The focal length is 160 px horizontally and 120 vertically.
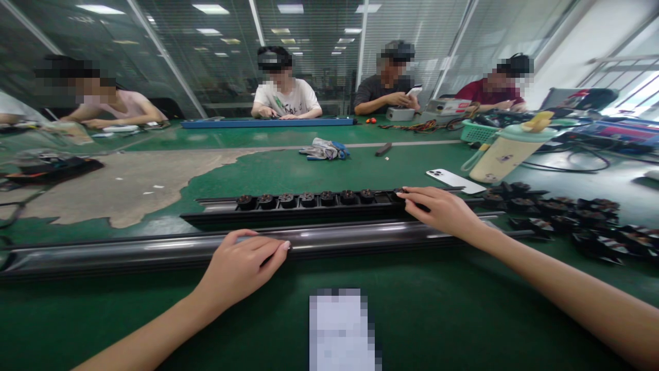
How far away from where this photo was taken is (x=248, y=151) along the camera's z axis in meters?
0.717

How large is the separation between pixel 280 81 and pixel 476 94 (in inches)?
63.63

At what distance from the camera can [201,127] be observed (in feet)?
3.341

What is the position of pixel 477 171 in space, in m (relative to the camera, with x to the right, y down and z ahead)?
(0.418, -0.075, 0.459)

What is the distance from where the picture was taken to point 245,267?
191 millimetres

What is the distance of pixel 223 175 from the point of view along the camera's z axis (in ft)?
1.733

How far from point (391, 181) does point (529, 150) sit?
304 mm

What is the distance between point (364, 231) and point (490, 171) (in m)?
0.420

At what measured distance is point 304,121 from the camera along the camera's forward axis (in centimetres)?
104.9

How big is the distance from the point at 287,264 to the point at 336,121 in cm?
108.6

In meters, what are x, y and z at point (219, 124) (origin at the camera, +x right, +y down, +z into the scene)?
(-0.712, -0.557, 1.011)

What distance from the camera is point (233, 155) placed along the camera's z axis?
0.673 metres

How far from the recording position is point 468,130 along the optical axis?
0.717 m

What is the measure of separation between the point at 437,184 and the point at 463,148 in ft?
1.447

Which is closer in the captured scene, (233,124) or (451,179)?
(451,179)

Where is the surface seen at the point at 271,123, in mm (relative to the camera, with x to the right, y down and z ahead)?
(-393, -581, 1039)

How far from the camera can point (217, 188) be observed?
0.459 metres

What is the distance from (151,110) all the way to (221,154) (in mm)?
1121

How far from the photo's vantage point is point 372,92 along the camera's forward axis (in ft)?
4.185
